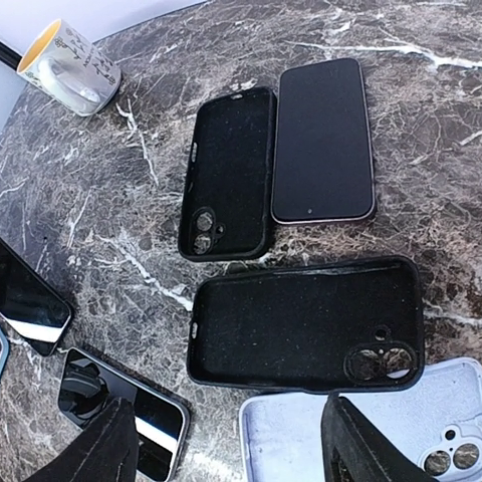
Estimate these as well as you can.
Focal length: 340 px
1. Which direction, right or left, would a robot push the case at pixel (330, 326) to get it to the mug?
left
2. How should the gripper move sideways to get away from the black phone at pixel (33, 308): to the left or to the right?
right
3. Taking the black phone as the reference, is the case at pixel (330, 326) closer or farther from the camera's point of view?
closer
4. Would carrying the mug to the case at pixel (330, 326) move it farther from the camera or closer to the camera?
closer
5. Assuming the case at pixel (330, 326) stays put, should the mug be carried down or up in the picture to reach it?
down
